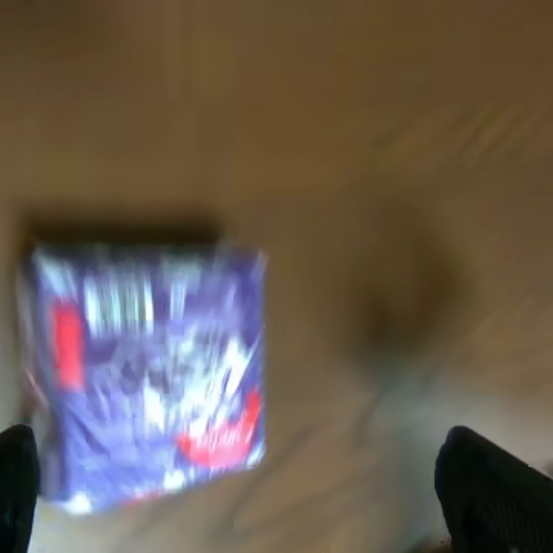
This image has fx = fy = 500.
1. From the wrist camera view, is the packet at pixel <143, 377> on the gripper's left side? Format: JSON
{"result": true}
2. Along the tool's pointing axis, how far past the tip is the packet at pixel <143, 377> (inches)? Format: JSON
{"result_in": 5.6}
